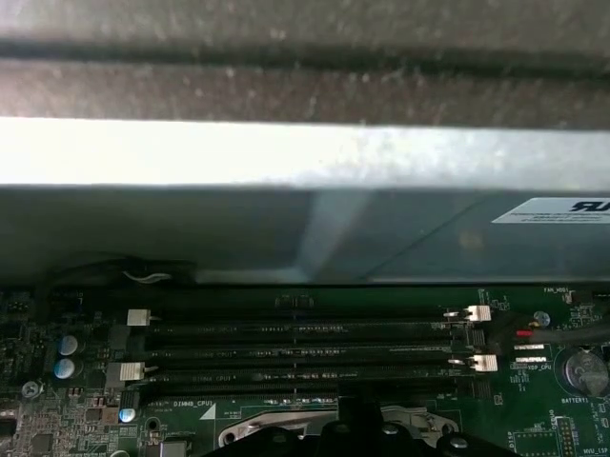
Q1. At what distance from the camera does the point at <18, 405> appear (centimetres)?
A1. about 15.3 cm

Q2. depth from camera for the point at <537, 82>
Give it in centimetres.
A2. about 3.2 cm

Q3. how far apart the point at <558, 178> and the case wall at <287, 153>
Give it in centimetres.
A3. about 2.2 cm

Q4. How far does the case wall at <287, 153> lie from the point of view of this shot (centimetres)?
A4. about 2.9 cm

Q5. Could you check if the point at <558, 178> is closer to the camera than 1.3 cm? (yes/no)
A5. no

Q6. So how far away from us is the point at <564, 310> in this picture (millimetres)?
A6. about 181 mm

